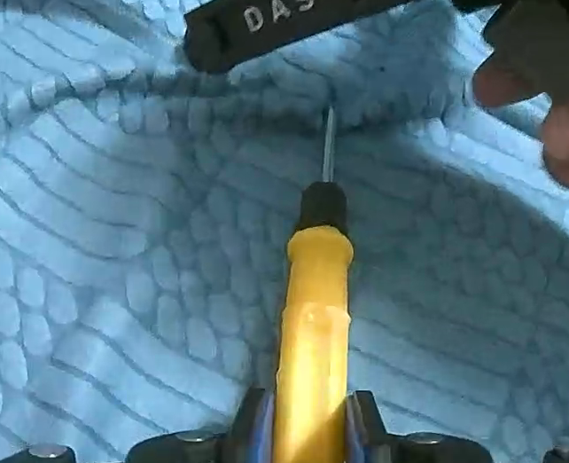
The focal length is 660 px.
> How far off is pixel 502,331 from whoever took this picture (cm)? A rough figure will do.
The depth is 23 centimetres.
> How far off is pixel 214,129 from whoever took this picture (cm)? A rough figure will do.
The depth is 24 centimetres.
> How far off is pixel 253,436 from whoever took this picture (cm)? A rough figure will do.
The depth is 11 centimetres.
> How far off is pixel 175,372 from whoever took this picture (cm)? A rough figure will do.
The depth is 19 centimetres.
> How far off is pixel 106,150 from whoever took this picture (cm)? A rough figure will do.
The depth is 23 centimetres.
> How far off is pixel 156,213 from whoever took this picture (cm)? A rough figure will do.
The depth is 22 centimetres.
